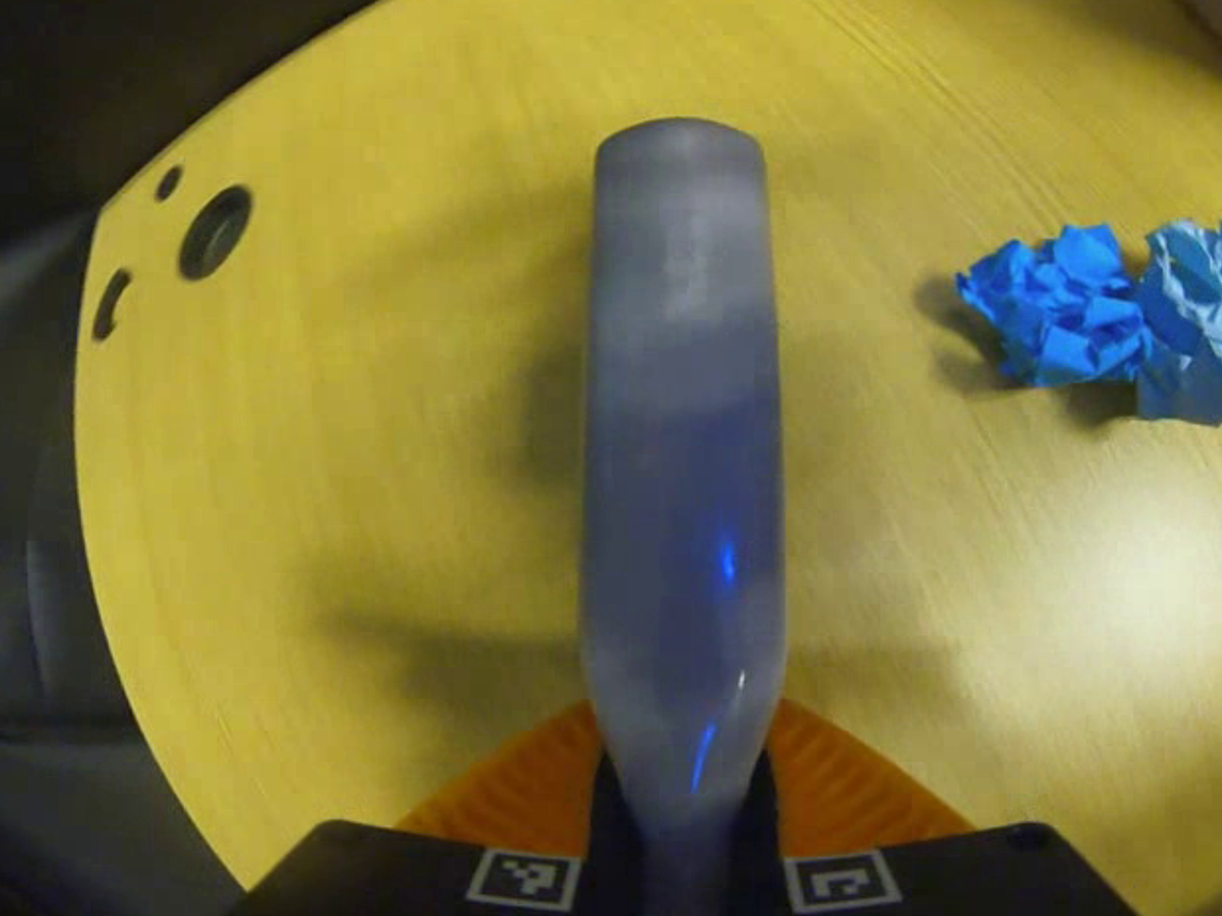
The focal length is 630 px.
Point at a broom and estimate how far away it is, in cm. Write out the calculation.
Location: (684, 439)
Edge pixels: (583, 616), (784, 613)
Size in pixels = √((784 - 583)² + (616 - 613)²) = 201 px
Actual size ≈ 3.3 cm
Distance from the camera = focal length × actual size / size in pixels = 630 × 3.3 / 201 = 10.3 cm
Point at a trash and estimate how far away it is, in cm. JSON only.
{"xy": [1110, 316], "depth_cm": 11.8}
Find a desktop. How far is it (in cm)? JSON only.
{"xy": [376, 478], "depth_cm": 16.7}
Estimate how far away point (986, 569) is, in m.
0.132
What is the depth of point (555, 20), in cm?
20.7
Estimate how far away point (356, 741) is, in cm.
14.6
